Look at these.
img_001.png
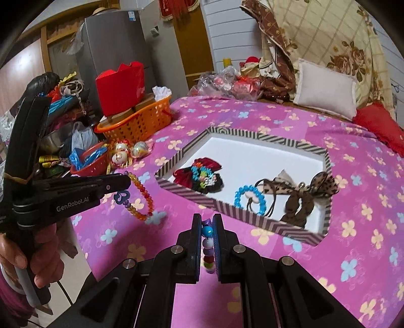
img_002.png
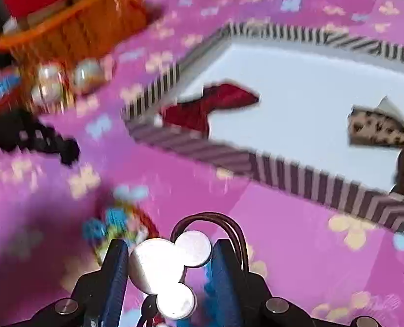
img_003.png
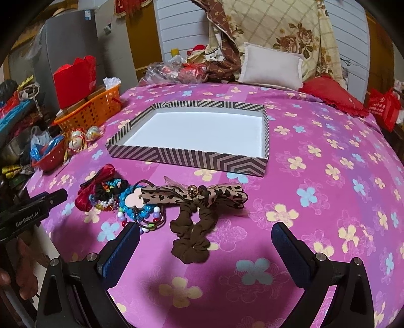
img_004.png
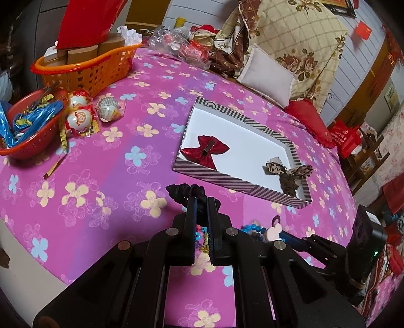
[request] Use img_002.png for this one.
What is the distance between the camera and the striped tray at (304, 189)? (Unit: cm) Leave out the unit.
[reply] 21.3
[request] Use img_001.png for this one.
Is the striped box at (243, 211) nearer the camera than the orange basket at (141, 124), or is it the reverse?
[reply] striped box
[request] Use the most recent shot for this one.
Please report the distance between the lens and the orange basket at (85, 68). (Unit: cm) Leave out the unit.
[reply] 19.2
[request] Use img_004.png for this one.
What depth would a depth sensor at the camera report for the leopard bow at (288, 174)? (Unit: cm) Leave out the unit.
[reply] 35.2
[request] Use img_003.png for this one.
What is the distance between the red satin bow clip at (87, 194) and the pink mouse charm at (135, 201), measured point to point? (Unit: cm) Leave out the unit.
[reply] 11.1
